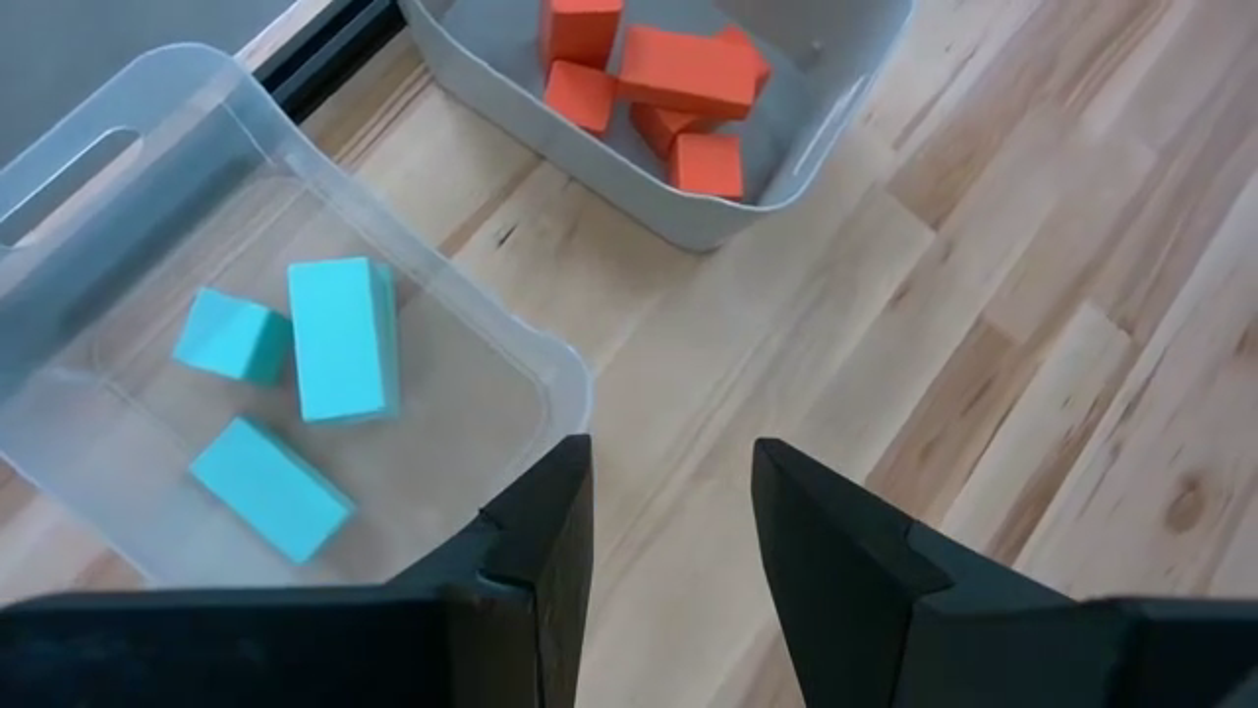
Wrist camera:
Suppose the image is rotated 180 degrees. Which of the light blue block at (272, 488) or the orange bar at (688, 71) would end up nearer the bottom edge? The orange bar
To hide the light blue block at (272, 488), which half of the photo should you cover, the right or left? Left
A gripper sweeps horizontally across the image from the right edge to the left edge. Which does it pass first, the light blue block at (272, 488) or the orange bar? The orange bar
